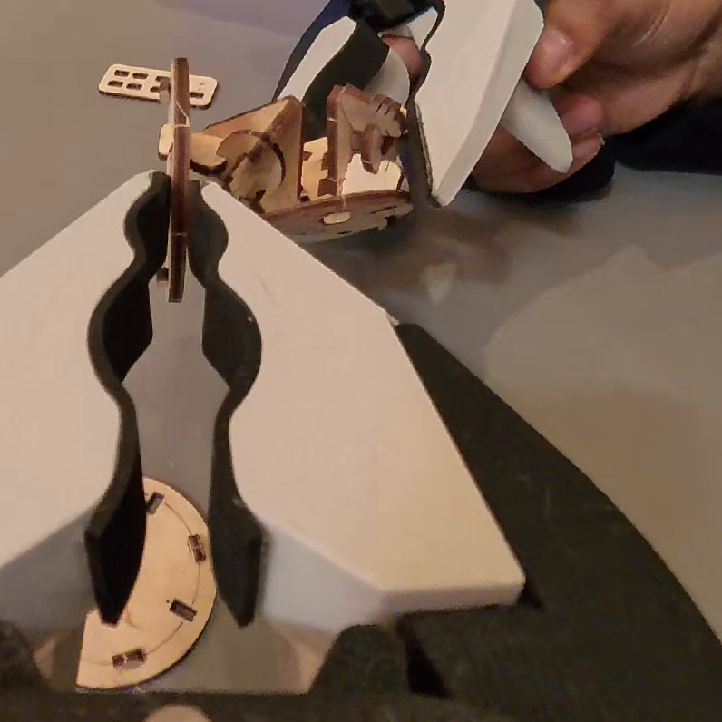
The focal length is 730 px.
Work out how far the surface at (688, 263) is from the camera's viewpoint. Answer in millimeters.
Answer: 306 mm.
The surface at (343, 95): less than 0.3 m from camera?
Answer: Yes.
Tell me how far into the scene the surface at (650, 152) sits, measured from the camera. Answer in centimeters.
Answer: 33.6 cm.
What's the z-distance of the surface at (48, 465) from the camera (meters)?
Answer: 0.073 m.
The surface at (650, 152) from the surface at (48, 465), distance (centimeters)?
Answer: 32.0 cm.
